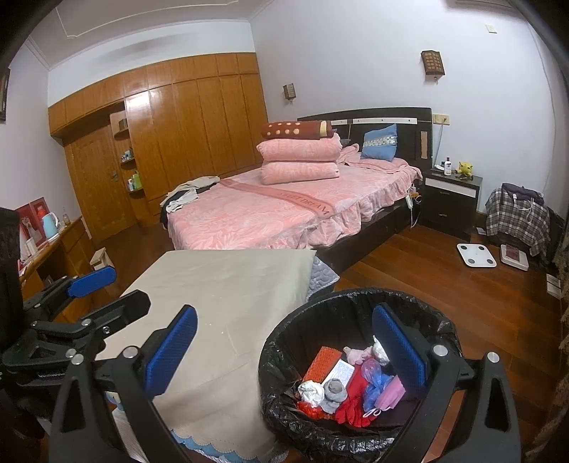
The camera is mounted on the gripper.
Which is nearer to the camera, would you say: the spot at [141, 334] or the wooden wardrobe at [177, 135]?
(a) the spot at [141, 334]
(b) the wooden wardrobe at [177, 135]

a

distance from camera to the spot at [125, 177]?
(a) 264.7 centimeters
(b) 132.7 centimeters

a

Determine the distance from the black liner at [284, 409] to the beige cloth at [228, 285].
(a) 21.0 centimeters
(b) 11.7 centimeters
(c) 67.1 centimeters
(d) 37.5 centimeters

d

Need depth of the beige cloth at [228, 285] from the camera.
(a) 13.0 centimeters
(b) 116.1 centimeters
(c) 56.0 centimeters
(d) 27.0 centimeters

c

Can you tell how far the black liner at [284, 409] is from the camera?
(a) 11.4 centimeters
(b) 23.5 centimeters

b

